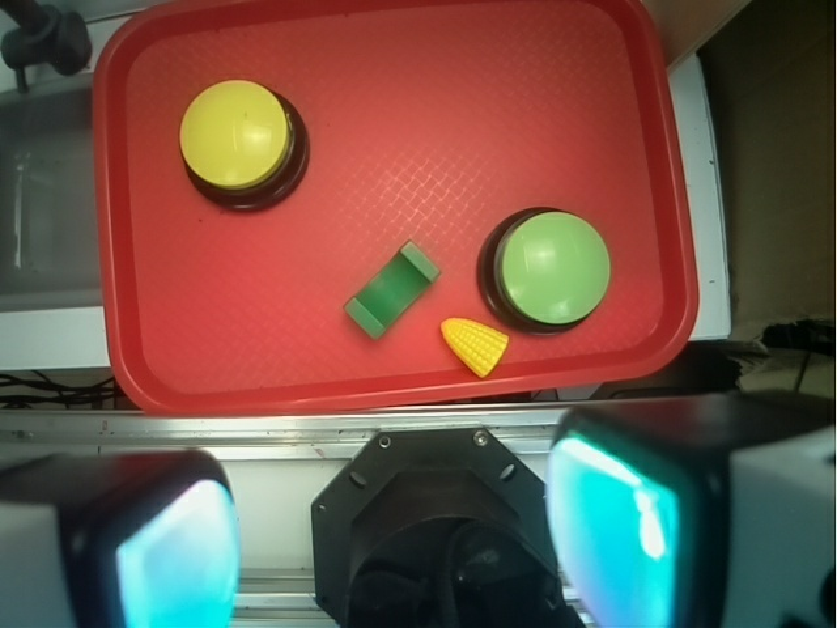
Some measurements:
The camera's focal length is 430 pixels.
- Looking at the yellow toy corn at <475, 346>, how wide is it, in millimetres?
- 27 millimetres
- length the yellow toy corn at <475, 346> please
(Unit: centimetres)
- 4.4 centimetres
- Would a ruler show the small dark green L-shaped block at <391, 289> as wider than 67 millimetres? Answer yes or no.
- no
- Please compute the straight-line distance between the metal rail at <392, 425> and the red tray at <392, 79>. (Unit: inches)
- 9.6 inches
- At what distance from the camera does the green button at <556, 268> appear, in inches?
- 10.6 inches
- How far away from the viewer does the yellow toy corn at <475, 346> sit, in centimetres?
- 28.0 centimetres
